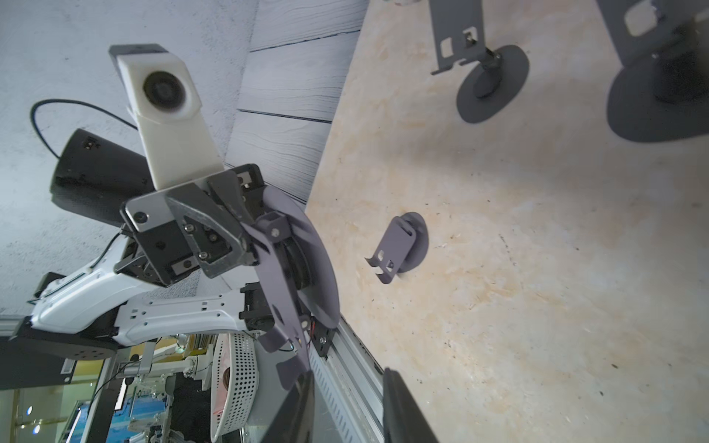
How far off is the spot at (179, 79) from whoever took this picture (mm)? 151 mm
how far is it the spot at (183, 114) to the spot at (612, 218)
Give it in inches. 12.7 in
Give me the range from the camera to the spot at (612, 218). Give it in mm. 195 mm
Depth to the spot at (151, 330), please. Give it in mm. 387 mm
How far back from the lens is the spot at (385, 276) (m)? 0.363 m
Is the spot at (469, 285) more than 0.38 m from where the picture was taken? No
